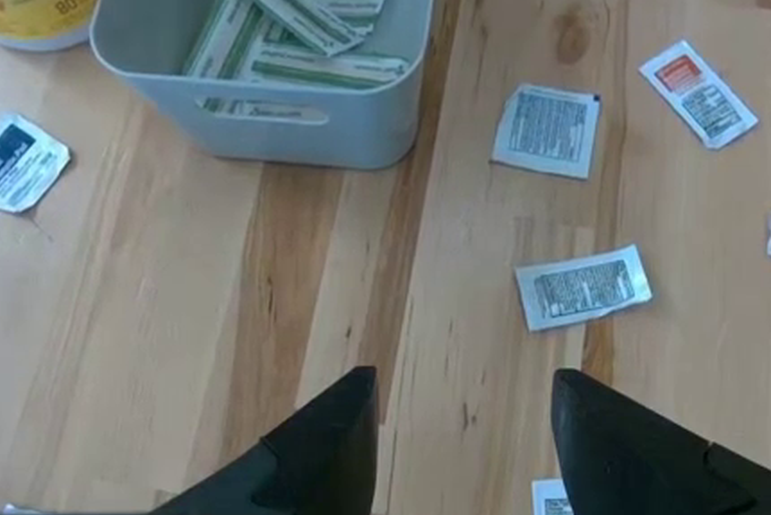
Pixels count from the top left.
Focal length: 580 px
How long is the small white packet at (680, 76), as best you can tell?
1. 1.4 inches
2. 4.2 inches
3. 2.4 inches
3
